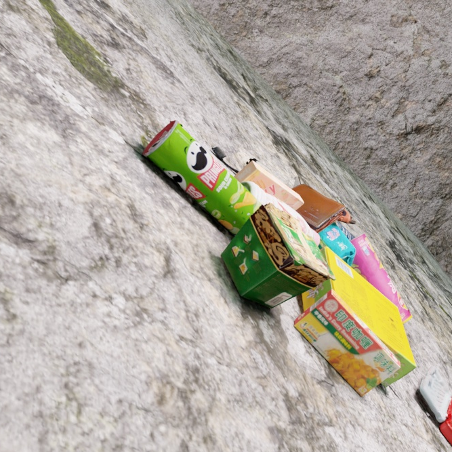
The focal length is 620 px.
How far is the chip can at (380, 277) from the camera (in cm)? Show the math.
Edge pixels: (355, 236), (405, 322)
True size across the view ≈ 21.5 cm
Size in pixels = √((405 - 355)² + (322 - 236)²) = 99 px
Distance = focal length × true size / size in pixels = 620 × 21.5 / 99 = 134.6 cm
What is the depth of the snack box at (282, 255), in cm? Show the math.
Edge pixels: (260, 206), (303, 292)
True size across the view ≈ 13.5 cm
Size in pixels = √((303 - 260)² + (292 - 206)²) = 96 px
Distance = focal length × true size / size in pixels = 620 × 13.5 / 96 = 87.2 cm
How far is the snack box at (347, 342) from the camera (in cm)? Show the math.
Edge pixels: (310, 305), (384, 381)
True size across the view ≈ 15.8 cm
Size in pixels = √((384 - 310)² + (381 - 305)²) = 106 px
Distance = focal length × true size / size in pixels = 620 × 15.8 / 106 = 92.4 cm
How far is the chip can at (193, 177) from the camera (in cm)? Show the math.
Edge pixels: (156, 134), (249, 218)
True size across the view ≈ 19.2 cm
Size in pixels = √((249 - 156)² + (218 - 134)²) = 125 px
Distance = focal length × true size / size in pixels = 620 × 19.2 / 125 = 95.2 cm
